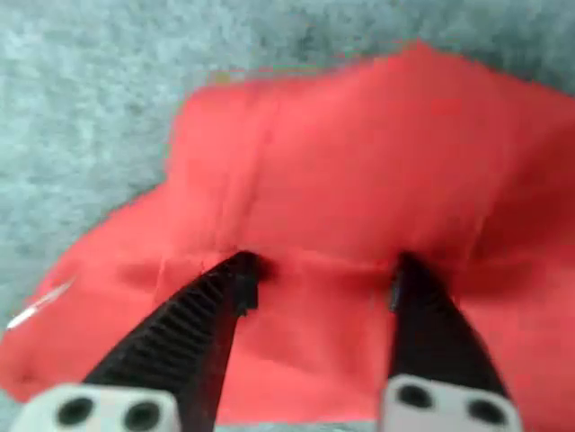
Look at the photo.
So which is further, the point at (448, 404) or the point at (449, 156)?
the point at (449, 156)
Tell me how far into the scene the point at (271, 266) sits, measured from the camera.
14.5 cm
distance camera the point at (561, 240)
12.3 cm
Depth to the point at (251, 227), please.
13.7 cm
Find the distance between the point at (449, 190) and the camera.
12.5 cm
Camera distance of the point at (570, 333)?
12.6 cm
